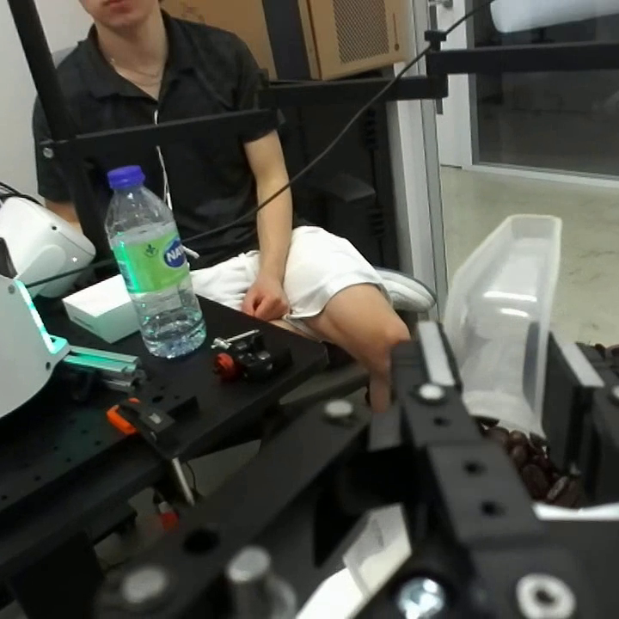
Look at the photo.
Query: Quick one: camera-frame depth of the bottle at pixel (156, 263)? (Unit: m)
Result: 0.670 m
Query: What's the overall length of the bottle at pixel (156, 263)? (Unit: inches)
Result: 8.3 in
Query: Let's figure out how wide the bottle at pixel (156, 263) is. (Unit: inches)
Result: 2.7 in
